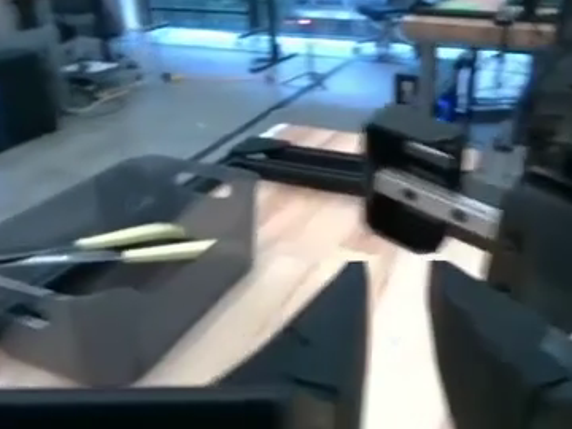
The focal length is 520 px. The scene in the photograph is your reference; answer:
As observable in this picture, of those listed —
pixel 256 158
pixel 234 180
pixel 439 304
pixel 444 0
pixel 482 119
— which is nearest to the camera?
pixel 439 304

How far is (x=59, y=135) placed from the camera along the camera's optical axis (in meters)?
3.303

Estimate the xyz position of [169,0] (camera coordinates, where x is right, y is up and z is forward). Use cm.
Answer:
(-107.3, 199.5, 488.9)

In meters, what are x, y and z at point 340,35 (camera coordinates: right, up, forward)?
(0.466, 1.500, 4.244)

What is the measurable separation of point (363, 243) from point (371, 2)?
4.005 meters

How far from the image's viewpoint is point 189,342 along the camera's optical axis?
0.395 m

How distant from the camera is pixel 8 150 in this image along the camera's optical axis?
315.4 centimetres

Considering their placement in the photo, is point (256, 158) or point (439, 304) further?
point (256, 158)

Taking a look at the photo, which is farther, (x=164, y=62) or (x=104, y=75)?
(x=164, y=62)

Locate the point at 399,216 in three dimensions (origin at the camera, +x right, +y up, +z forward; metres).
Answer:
(0.046, -0.001, 0.205)

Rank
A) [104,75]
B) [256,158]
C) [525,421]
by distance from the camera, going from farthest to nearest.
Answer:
[104,75] > [256,158] > [525,421]

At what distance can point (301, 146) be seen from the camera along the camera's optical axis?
67.9 centimetres

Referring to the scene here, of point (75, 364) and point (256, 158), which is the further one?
point (256, 158)

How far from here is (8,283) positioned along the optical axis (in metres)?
0.343

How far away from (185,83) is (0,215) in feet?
7.100

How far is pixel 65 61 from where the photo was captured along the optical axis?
4073 mm

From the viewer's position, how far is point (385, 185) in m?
0.189

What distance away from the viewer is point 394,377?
1.137 feet

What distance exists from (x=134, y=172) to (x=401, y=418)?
0.336 metres

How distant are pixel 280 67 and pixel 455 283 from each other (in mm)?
4394

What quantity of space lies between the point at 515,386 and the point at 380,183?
135 mm

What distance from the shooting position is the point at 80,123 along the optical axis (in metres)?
3.499

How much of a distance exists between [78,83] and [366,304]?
13.972 ft
